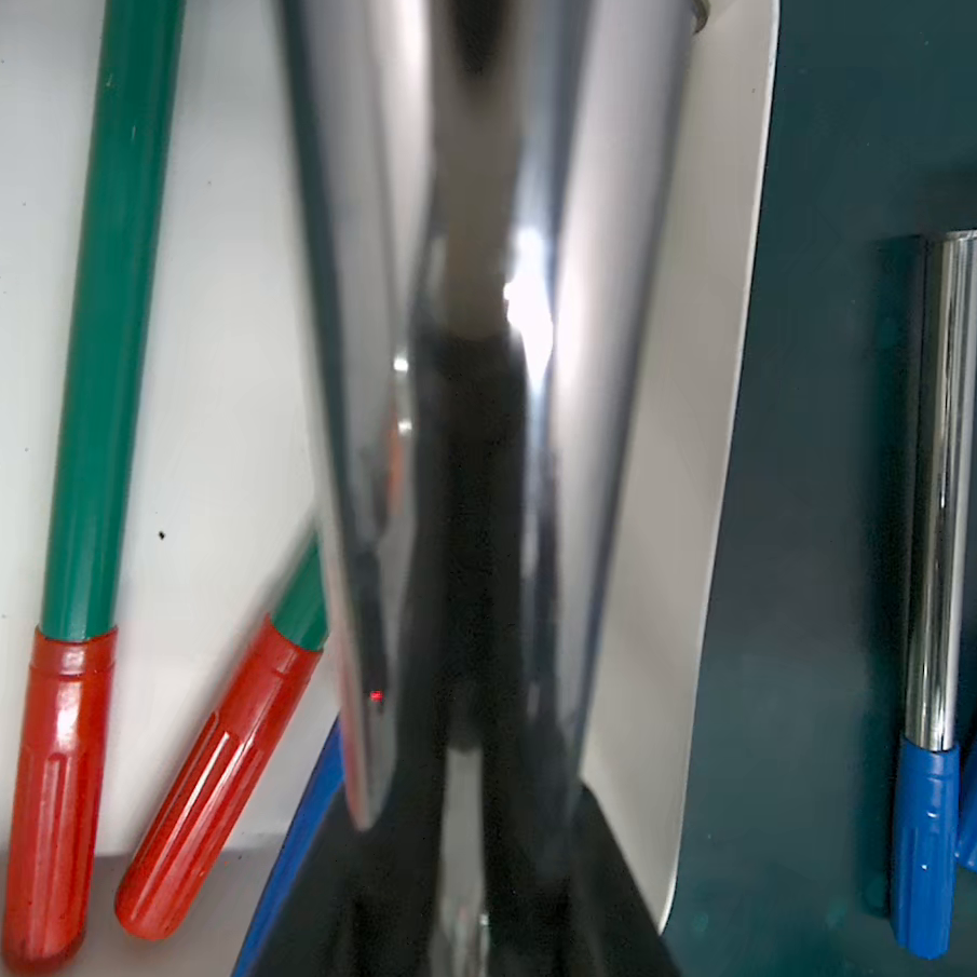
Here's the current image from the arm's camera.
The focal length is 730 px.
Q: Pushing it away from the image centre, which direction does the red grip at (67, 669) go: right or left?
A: Left
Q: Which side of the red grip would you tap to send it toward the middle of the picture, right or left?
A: Left
